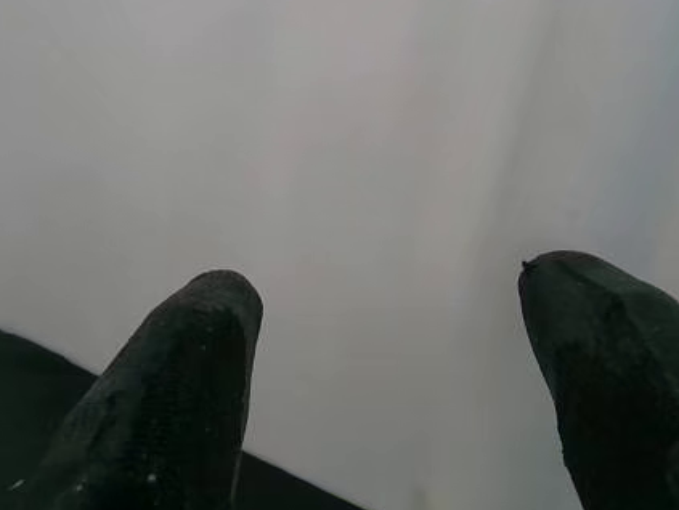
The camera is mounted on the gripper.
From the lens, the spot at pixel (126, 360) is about 0.08 meters away.
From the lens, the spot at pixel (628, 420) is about 0.07 meters away.
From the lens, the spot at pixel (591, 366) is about 0.08 meters away.
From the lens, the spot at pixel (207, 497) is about 0.08 meters away.
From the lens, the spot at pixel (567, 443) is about 0.09 meters away.
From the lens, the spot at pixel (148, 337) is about 0.08 meters away.
